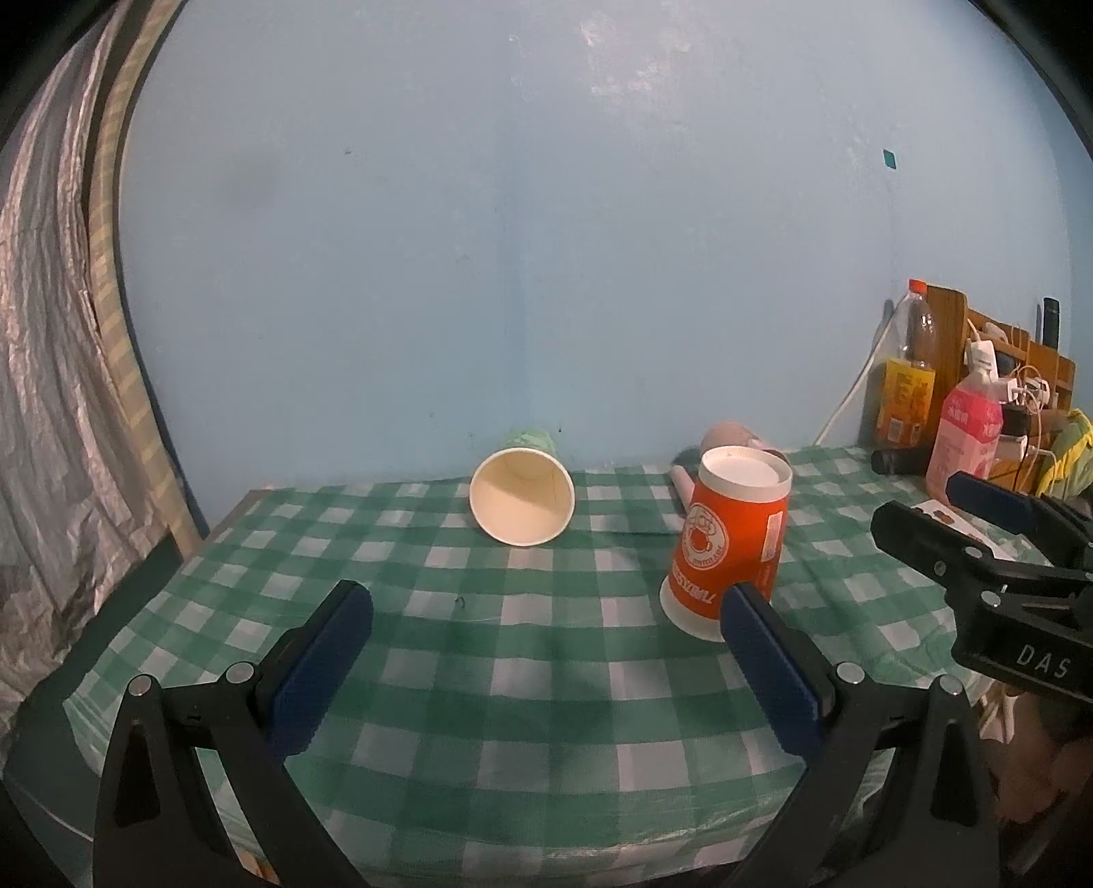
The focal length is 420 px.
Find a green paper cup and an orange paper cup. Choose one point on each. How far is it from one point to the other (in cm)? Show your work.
Green paper cup: pixel (521, 491), depth ≈ 39.6 cm
Orange paper cup: pixel (730, 541), depth ≈ 22.3 cm
Offset in the image plane ≈ 13.0 cm
Depth offset = 39.6 − 22.3 = 17.3 cm
Straight-line distance = √(offset in the image plane² + depth offset²) = √(13.0² + 17.3²) = 21.6 cm
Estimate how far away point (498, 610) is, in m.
0.28
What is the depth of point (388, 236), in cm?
38.2
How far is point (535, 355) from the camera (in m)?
0.45
